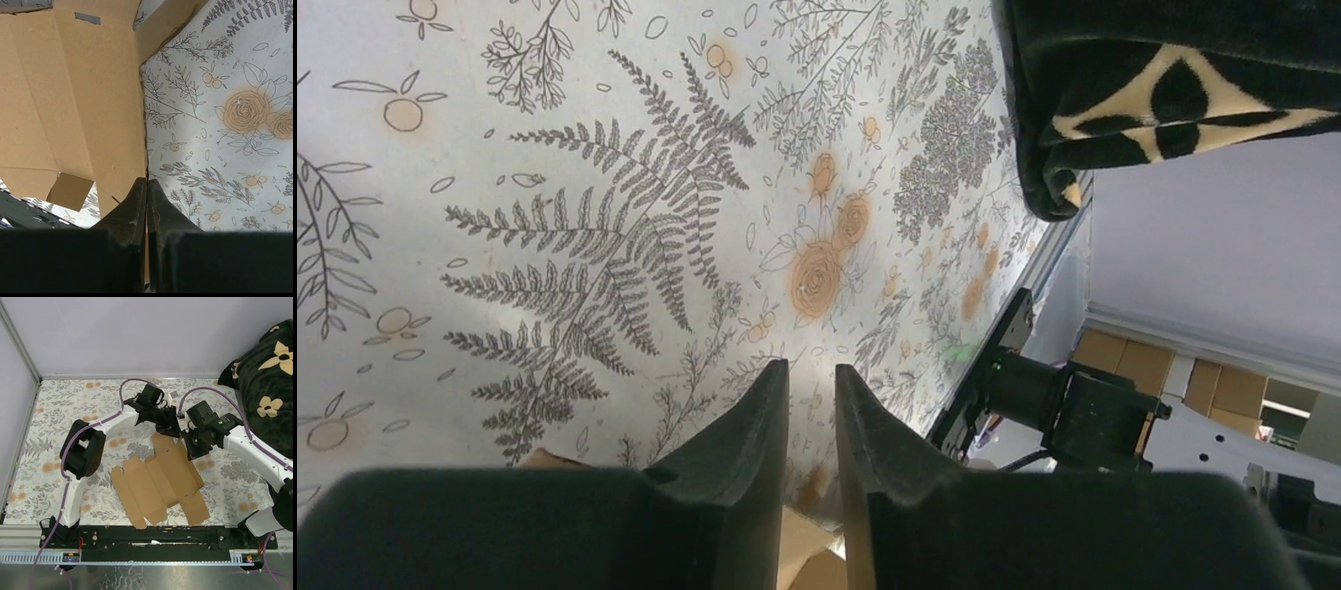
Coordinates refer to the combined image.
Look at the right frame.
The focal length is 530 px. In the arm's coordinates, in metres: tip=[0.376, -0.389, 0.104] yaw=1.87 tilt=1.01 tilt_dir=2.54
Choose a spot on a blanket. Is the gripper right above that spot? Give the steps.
Blanket: at (1160, 74)
Going straight down, the gripper lands at: (630, 302)
Gap right in the image ≈ 0.323 m
Gap up in the image ≈ 0.098 m
Image right, in the arm's axes = (cos(yaw), sin(yaw)) = (cos(1.87), sin(1.87)) = (-0.295, 0.956)
Image up, in the arm's axes = (-sin(yaw), cos(yaw)) = (-0.956, -0.295)
Move = gap right × image right + gap up × image up = 0.323 × (-0.295, 0.956) + 0.098 × (-0.956, -0.295) = (-0.189, 0.280) m
Target = tip + move = (0.376, -0.389) + (-0.189, 0.280) = (0.187, -0.109) m
Distance to move = √((-0.189)² + 0.280²) = 0.338 m
Lined up (within 0.02 m)? 0.338 ≥ 0.02, so no
